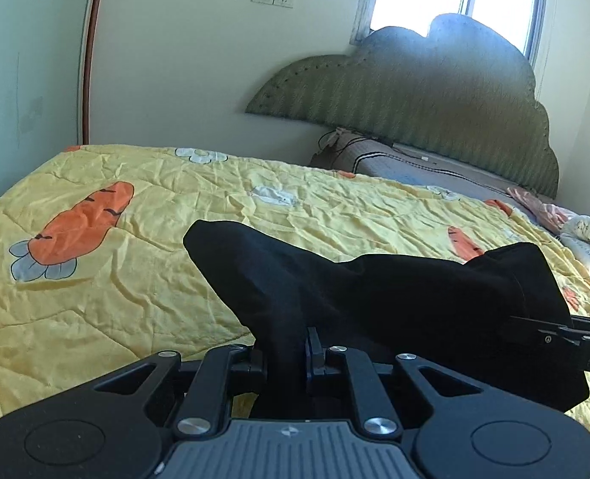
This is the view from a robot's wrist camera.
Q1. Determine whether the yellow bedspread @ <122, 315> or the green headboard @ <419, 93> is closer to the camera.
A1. yellow bedspread

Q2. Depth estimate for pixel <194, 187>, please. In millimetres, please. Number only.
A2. 467

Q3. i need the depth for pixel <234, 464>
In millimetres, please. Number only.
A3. 47

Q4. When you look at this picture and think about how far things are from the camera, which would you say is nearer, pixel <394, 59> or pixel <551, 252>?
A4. pixel <551, 252>

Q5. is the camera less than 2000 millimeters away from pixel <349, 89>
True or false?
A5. true

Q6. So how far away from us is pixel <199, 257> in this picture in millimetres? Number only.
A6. 154

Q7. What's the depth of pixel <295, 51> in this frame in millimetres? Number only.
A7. 1174

